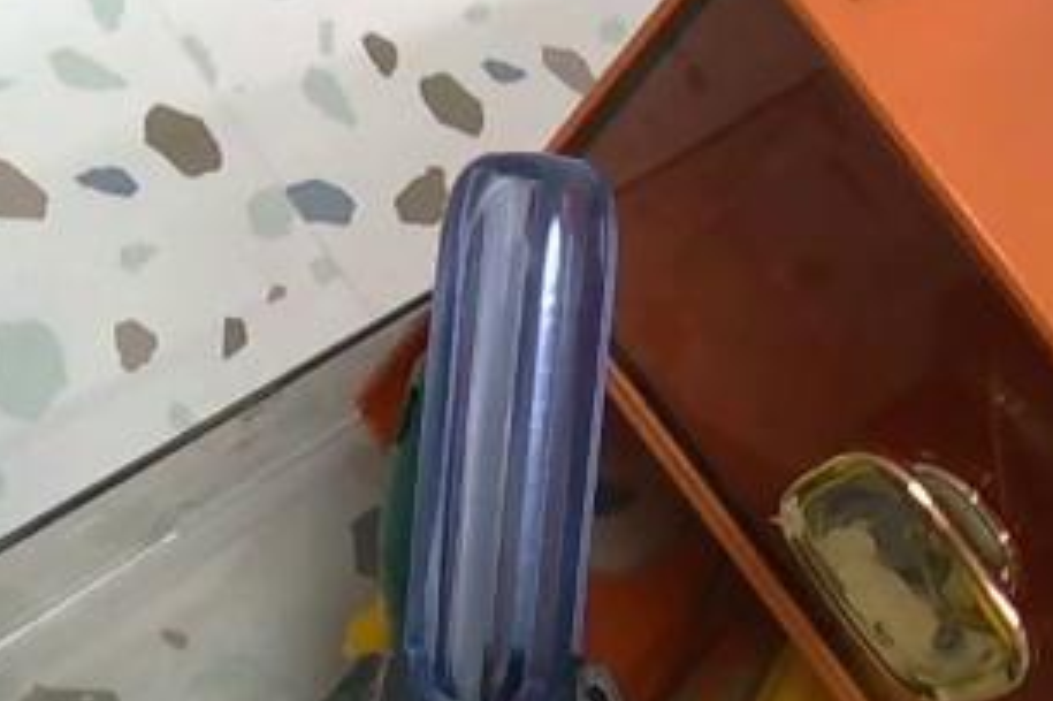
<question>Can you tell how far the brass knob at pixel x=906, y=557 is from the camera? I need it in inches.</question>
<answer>Close to 7.3 inches.</answer>
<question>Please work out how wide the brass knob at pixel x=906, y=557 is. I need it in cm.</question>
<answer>I'd estimate 3.8 centimeters.</answer>
